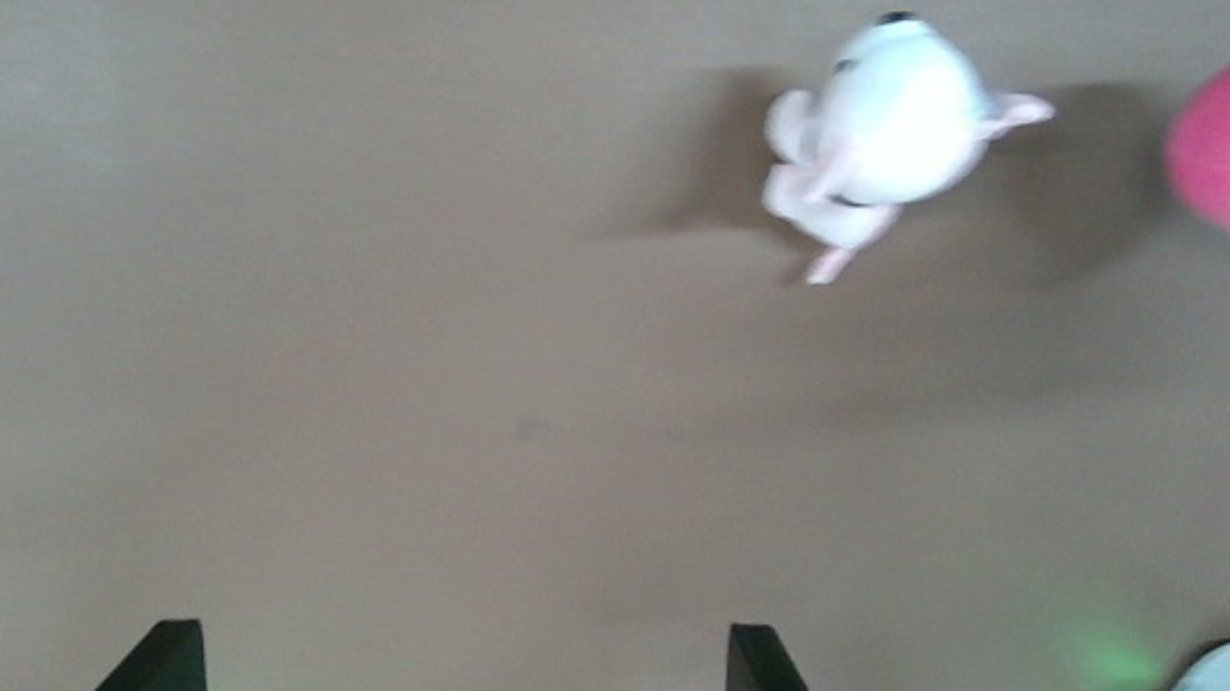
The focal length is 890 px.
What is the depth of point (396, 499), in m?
0.695
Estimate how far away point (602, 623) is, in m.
0.737
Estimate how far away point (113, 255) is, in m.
0.633
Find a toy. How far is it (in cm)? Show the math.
Position in the image: (904, 120)
Opposite edges: (834, 65), (931, 196)
Span in the image = sqrt((931 - 834)^2 + (196 - 65)^2) = 163 px
Physical span ≈ 10.1 cm
Depth = focal length * physical span / span in the image = 890 * 10.1 / 163 = 55.1 cm
